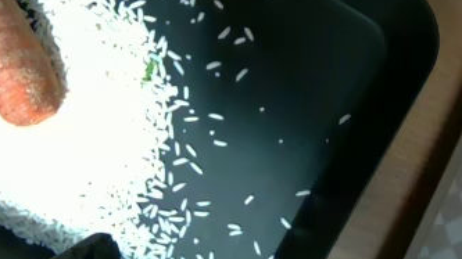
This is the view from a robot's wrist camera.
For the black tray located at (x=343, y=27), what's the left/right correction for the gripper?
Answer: Around 0.9in right.
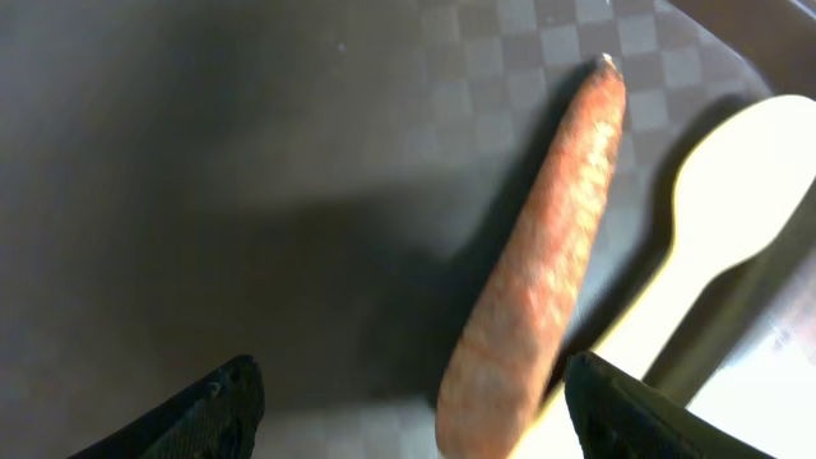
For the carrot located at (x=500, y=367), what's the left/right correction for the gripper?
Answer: Around 1.0in right.
